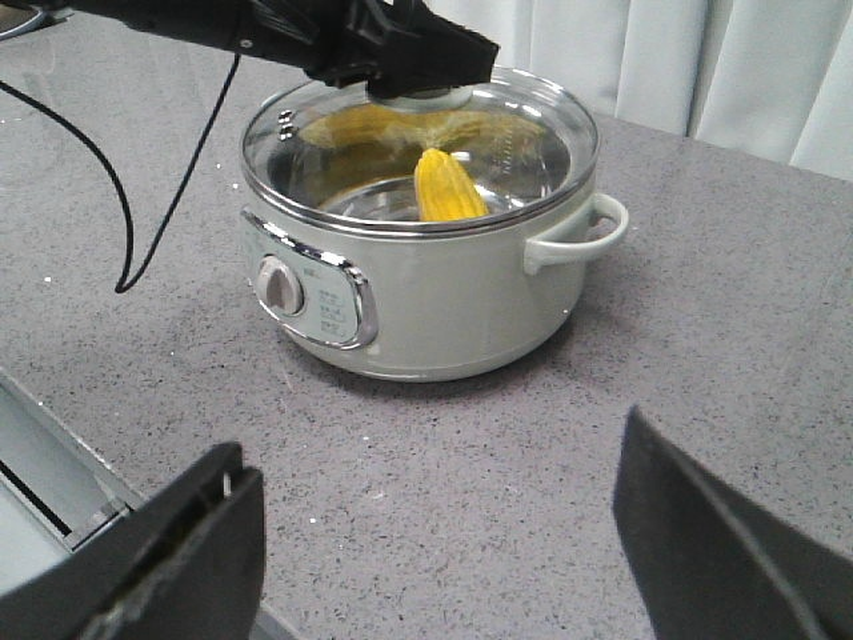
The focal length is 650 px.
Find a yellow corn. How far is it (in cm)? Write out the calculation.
Location: (449, 187)
Edges: (416, 188), (473, 180)
Size in pixels = √((473 - 416)² + (188 - 180)²) = 58 px
Physical size ≈ 4.3 cm
Distance = focal length · physical size / size in pixels = 650 · 4.3 / 58 = 48.2 cm
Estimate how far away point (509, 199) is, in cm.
52.4
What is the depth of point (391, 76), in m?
0.37
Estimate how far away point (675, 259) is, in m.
0.56
